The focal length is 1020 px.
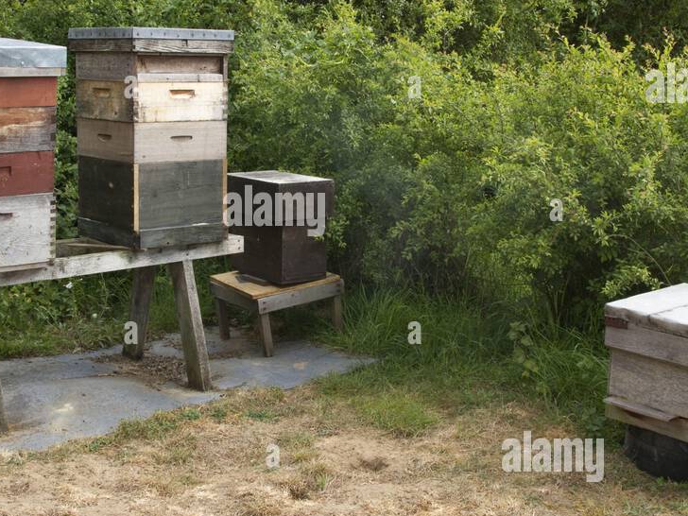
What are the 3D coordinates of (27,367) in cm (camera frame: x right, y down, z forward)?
(-191, 66, 607)

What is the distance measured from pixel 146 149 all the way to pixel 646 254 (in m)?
2.67

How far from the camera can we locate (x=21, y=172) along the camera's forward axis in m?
4.69

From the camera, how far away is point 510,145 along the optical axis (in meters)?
5.95

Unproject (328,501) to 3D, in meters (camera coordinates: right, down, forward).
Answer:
(-0.07, 1.04, 4.39)

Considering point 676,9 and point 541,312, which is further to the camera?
point 676,9

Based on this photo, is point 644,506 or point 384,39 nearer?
point 644,506

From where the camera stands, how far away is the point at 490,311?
6.54m

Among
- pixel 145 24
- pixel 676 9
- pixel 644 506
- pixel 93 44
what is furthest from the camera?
pixel 676 9

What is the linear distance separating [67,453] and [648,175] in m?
3.18

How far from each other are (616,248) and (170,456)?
8.39 feet

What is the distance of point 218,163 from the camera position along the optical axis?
18.2 ft

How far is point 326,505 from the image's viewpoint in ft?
14.3

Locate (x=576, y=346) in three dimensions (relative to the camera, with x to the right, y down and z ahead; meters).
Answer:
(1.29, 0.49, 5.80)

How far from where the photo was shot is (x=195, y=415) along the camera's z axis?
537 cm

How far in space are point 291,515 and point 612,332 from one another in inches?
65.5

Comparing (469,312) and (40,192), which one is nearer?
(40,192)

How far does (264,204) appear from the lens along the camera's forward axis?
6312 millimetres

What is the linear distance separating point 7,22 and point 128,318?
115 inches

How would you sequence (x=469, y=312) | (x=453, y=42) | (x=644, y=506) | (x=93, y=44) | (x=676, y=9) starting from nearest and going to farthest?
(x=644, y=506) → (x=93, y=44) → (x=469, y=312) → (x=453, y=42) → (x=676, y=9)

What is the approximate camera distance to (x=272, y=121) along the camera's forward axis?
7.26 meters

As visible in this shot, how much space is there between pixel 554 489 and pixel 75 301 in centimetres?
368

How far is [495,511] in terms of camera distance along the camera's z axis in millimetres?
4330
